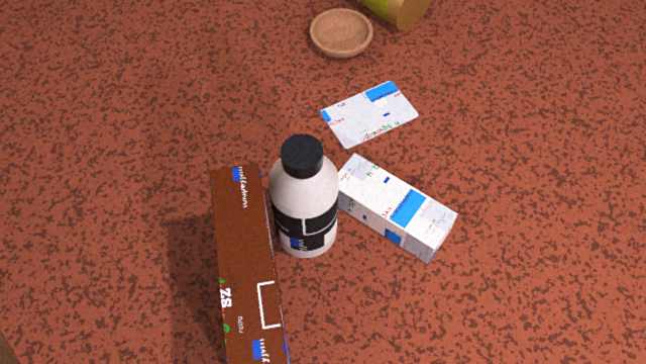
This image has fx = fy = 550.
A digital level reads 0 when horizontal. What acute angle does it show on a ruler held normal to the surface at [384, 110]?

90 degrees

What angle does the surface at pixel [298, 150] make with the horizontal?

0 degrees

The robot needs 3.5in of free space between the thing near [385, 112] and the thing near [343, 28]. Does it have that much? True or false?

False

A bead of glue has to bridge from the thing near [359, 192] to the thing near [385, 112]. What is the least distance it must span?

1.0in

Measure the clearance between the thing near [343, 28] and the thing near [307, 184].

6.7in

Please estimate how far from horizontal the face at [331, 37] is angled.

0 degrees

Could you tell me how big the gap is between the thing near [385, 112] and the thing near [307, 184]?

2.7in

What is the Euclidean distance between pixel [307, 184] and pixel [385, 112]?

7.7in

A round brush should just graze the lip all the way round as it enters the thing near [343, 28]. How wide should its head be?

2.3in

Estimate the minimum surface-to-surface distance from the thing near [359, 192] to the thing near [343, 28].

5.3in

